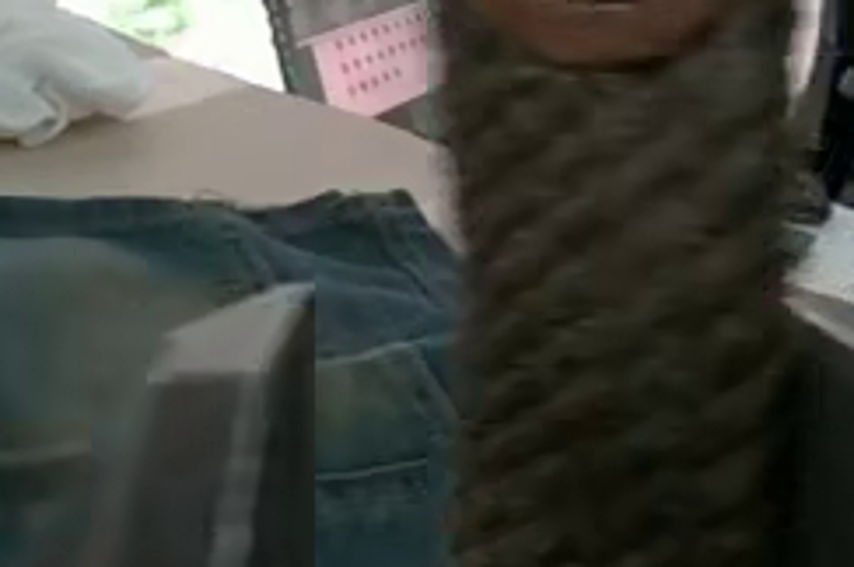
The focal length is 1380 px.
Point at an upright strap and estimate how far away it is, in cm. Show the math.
Position in the image: (624, 320)
Edges: (463, 252), (789, 252)
Apparent size = 789 - 463 = 326 px
True size ≈ 2.1 cm
Distance from the camera = focal length × true size / apparent size = 1380 × 2.1 / 326 = 8.9 cm
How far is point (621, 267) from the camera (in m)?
0.089
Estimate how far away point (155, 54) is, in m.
0.712
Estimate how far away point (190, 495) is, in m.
0.070
